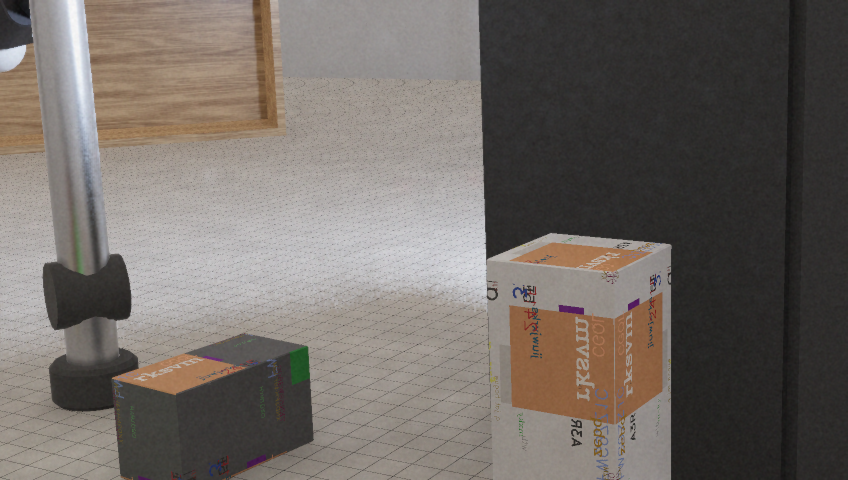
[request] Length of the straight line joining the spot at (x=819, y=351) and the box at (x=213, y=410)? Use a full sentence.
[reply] The straight-line distance between the spot at (x=819, y=351) and the box at (x=213, y=410) is 40.8 centimetres.
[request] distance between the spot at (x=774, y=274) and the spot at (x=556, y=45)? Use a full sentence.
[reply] The Euclidean distance from the spot at (x=774, y=274) to the spot at (x=556, y=45) measures 24.4 centimetres.
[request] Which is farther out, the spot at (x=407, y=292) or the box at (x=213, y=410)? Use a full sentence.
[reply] Between the spot at (x=407, y=292) and the box at (x=213, y=410), the object deeper in the scene is the spot at (x=407, y=292).
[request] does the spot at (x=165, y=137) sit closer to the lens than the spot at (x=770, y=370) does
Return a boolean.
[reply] False
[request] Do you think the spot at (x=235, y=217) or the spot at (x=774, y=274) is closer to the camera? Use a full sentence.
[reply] Between the spot at (x=235, y=217) and the spot at (x=774, y=274), the lens is nearest to the spot at (x=774, y=274).
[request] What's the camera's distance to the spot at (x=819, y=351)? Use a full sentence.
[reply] Seen from the camera, the spot at (x=819, y=351) lies at a depth of 74.4 centimetres.
